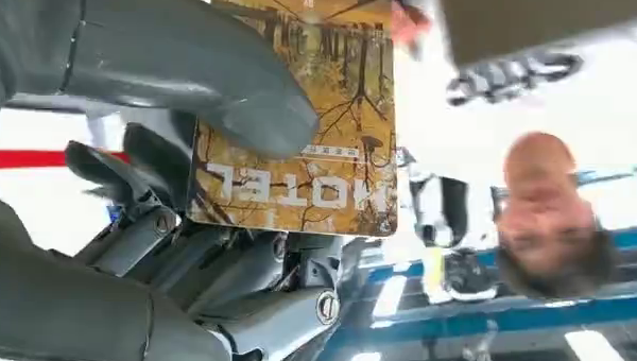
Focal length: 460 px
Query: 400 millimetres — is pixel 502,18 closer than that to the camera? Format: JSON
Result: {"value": true}
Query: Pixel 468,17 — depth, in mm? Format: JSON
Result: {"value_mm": 270}
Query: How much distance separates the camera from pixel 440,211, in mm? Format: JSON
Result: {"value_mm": 1812}
